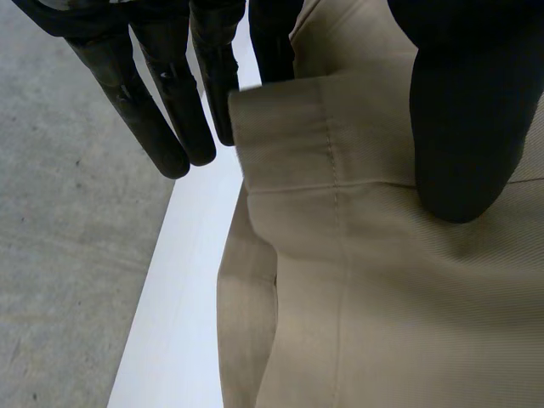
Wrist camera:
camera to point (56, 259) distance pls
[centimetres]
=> 51.1 centimetres.
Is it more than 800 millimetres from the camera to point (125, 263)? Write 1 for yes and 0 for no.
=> 0
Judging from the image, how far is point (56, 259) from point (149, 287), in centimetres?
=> I'd say 14.7 centimetres.
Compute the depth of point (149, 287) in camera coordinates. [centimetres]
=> Estimated at 56.6 centimetres.
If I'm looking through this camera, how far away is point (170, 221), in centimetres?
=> Approximately 60.5 centimetres.
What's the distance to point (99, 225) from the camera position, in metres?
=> Its depth is about 0.560 metres.
